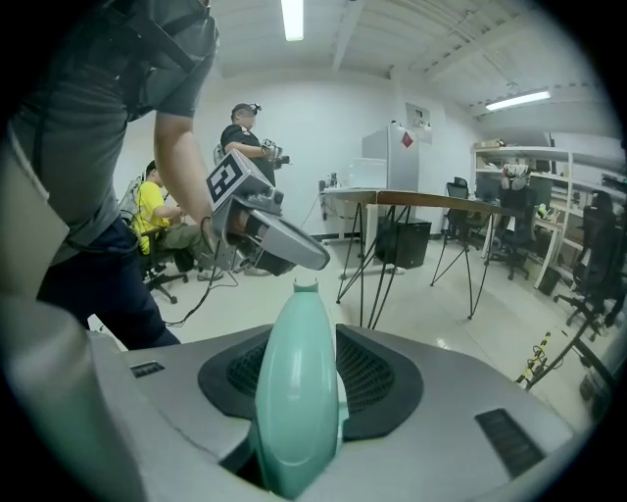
Does the surface at x=358, y=111 sit beyond the 5 m mark from the camera? (yes/no)
No.
Along the viewing direction, how far away is the surface at x=307, y=168 (m)? Leave out the unit.
2.90
Which would the camera see as farther away: the surface at x=278, y=297 or the surface at x=392, y=157?
surface at x=392, y=157
Looking at this photo, what's the depth of the surface at x=360, y=120 (m)? Leave out the unit.
2.55
